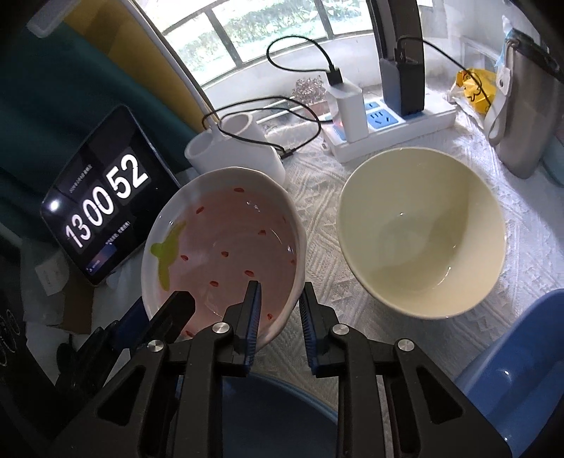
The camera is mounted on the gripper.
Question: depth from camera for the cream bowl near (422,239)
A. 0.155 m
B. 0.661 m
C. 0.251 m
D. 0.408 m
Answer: A

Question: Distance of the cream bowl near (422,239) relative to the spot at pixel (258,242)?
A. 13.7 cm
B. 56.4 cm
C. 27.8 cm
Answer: A

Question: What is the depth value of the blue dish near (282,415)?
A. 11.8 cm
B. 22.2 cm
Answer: A

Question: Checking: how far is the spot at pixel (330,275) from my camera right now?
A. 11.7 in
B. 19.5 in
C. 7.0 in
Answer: C

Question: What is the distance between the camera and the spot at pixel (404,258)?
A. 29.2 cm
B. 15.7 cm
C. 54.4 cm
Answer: B

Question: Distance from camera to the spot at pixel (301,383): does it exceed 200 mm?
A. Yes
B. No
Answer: B

